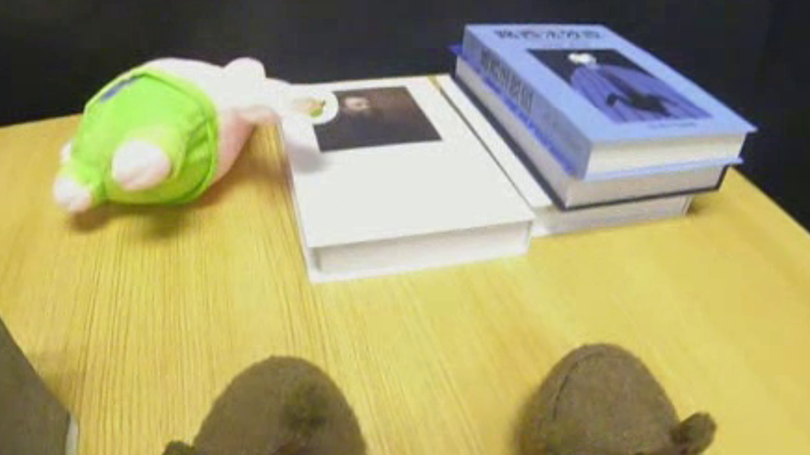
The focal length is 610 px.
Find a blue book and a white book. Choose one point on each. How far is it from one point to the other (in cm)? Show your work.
Blue book: at (614, 106), depth ≈ 41.7 cm
White book: at (407, 199), depth ≈ 42.6 cm
Difference across the image ≈ 17.6 cm
Depth difference = 42.6 − 41.7 = 0.9 cm
Straight-line distance = √(difference across the image² + depth difference²) = √(17.6² + 0.9²) = 17.6 cm
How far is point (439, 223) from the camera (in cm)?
40.1
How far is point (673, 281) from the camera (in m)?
0.397
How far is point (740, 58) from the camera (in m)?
0.804
